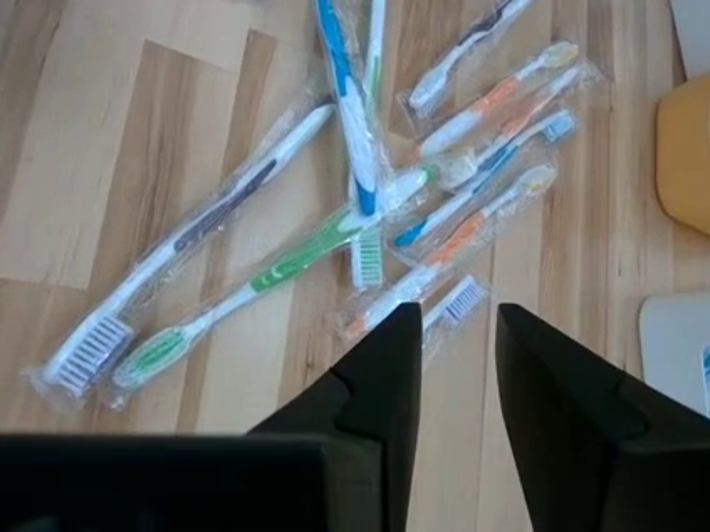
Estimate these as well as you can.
Would a small move of the gripper to the camera's left take it farther from the white toothbrush at (346, 84)? No
Which way, right or left, would I slide the gripper in a photo edit to move it toward the white toothbrush at (346, 84)? Left
